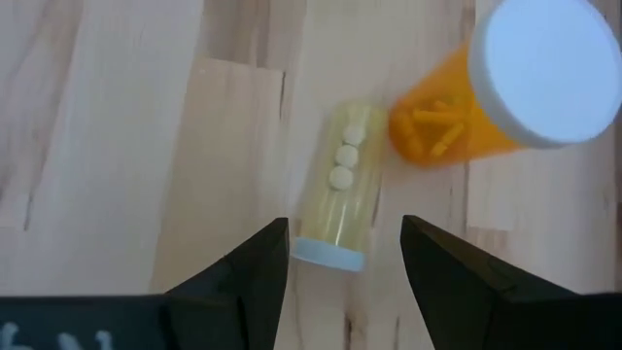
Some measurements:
If the end effector wanted to touch the orange bottle at (457, 122), how should it shift along each of its own axes in cm? Use signs: + is left and up and forward. (-3.3, +3.7, +0.2)
How much more must the gripper move forward for its fingers to be level with the yellow-green vial at (342, 185) in cm? 3.0
